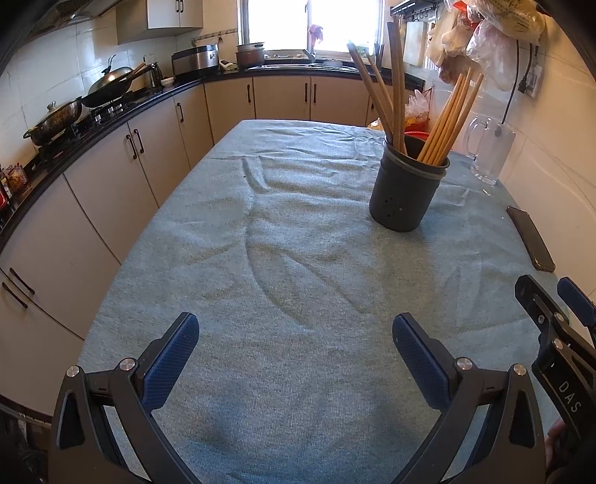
Can you estimate how far the point at 385,61 is from the point at 228,81? (Unit: mm) No need to be exact.
Answer:
approx. 1204 mm
What's the depth to the point at 227,188? (Unit: mm) No need to be exact.
Answer:
approx. 316 mm
Estimate, in the real 3D scene, the distance from the point at 227,188 to the point at 438,368. (Unit: mm) No need to be exact.
Answer:
approx. 322 mm
Where along the depth axis is the point at 438,368, counting from the camera? (Unit: mm) No need to be exact.
Answer:
approx. 64 mm
Identify the one closer to the camera: the point at 319,279 or the point at 385,61.
Answer:
the point at 319,279
I need the actual distance from the point at 118,285 to the point at 319,279, not the on-screen one. (Unit: mm) No need to be exact.
Answer:
approx. 226 mm
Farther one, the point at 359,82 or the point at 118,285?
Answer:
the point at 359,82
From the camera, how far is the point at 228,81? (Unit: mm) No need to be exact.
Answer:
approx. 1143 mm
